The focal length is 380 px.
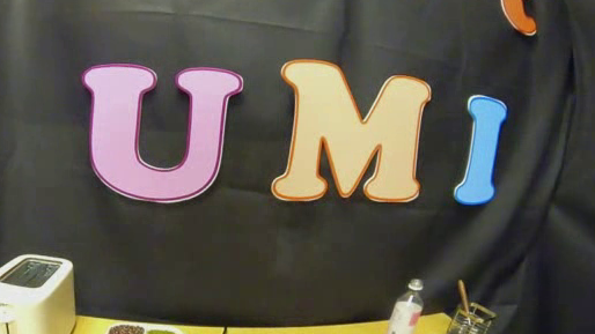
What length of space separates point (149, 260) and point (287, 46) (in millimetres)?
552

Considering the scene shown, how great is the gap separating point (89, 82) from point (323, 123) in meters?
0.453

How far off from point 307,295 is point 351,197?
0.849 ft

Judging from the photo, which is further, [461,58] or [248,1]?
[461,58]

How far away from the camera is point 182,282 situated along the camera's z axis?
68.6 centimetres

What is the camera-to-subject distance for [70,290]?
0.548 meters

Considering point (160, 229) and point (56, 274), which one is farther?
point (160, 229)

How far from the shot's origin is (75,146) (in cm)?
60.4

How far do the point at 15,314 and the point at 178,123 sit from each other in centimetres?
47.7

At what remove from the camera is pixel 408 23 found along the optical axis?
2.488 feet

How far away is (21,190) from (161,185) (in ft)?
0.962

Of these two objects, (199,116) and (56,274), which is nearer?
(56,274)

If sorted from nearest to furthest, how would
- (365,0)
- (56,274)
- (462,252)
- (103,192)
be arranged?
1. (56,274)
2. (103,192)
3. (365,0)
4. (462,252)

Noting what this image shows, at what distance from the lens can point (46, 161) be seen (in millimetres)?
588

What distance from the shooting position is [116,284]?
65.0 cm

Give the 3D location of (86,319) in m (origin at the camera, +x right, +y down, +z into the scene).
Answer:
(-0.418, 0.368, 0.613)

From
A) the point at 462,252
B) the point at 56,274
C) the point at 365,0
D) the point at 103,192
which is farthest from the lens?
the point at 462,252

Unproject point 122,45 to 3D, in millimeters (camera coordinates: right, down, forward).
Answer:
(-318, -272, 613)

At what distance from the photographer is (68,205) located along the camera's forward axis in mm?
608

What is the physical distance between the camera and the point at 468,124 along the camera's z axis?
822mm

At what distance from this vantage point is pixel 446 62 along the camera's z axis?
0.789 meters

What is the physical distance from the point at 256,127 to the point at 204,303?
423 mm

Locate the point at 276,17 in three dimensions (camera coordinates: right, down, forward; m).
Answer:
(-0.025, -0.335, 0.684)
